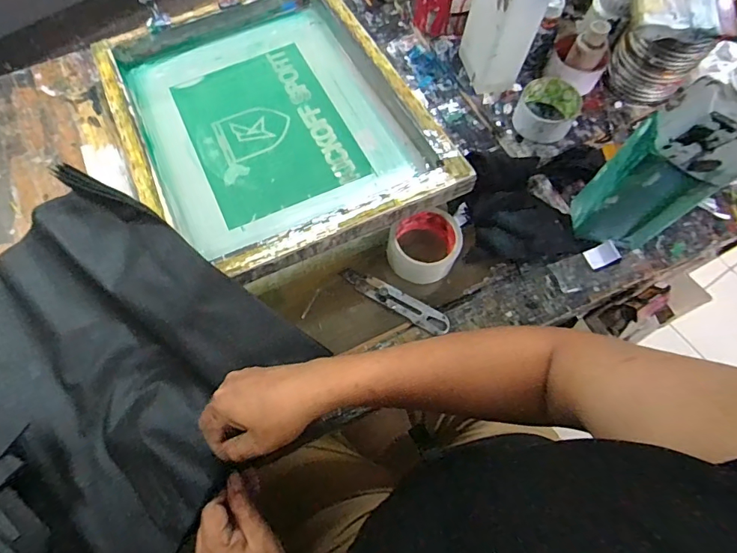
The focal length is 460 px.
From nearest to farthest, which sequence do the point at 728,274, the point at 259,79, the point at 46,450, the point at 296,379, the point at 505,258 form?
1. the point at 296,379
2. the point at 46,450
3. the point at 505,258
4. the point at 259,79
5. the point at 728,274

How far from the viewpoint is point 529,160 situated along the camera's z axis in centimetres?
69.9

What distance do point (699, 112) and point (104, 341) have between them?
2.250 ft

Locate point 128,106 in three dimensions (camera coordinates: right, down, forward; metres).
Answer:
(-0.353, -0.249, 0.652)

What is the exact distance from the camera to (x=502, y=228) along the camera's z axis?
65.7 centimetres

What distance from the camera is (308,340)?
0.509 m

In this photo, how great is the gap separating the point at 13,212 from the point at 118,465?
0.420 m

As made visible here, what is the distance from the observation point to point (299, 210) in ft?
2.007

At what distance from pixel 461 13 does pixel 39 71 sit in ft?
2.325

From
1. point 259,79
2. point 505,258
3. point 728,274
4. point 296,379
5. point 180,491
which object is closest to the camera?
point 296,379

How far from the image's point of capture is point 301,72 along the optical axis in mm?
734

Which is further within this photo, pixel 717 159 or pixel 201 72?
pixel 201 72

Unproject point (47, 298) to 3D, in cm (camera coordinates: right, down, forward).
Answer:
(-42.3, 2.9, 57.5)

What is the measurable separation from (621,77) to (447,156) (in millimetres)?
320

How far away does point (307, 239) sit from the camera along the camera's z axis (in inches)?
21.78

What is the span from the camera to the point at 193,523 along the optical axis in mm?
428

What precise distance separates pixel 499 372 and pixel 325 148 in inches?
16.10

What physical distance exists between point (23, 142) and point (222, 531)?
26.23 inches

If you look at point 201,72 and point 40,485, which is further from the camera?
point 201,72

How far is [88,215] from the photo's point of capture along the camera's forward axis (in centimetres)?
56.9

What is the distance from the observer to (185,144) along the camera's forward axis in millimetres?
669

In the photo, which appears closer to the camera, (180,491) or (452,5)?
(180,491)

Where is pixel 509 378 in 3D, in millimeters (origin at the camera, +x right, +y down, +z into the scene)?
(119, 86, 406)
